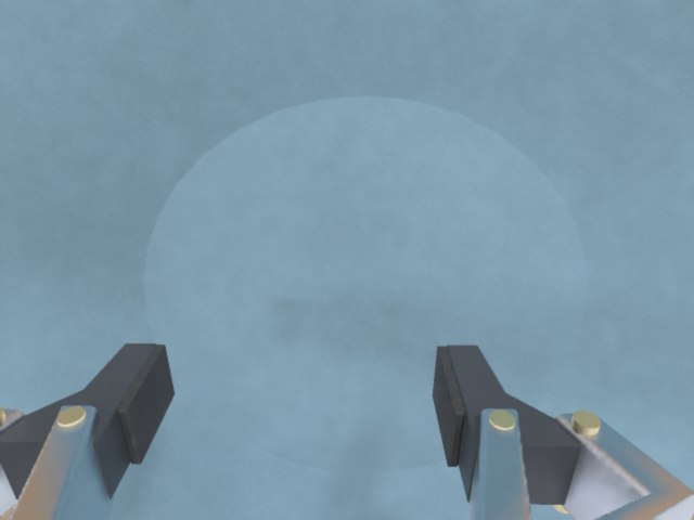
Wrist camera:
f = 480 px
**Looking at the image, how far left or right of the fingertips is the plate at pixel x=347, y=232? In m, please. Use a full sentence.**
The side offset from the fingertips to the plate at pixel x=347, y=232 works out to 0.011 m to the right.

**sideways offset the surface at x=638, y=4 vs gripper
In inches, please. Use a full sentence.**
The sideways correction needed to align the end effector with the surface at x=638, y=4 is 2.5 in to the right.

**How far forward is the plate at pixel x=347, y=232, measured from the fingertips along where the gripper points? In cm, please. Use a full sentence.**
The along-axis distance from the fingertips to the plate at pixel x=347, y=232 works out to 2.4 cm.

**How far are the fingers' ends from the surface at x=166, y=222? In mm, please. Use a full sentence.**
From the fingertips, the distance to the surface at x=166, y=222 comes to 52 mm.

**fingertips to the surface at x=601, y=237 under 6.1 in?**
Yes

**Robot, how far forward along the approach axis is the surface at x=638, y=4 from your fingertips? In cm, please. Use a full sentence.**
The forward distance from the fingertips along the gripper's axis to the surface at x=638, y=4 is 0.8 cm.

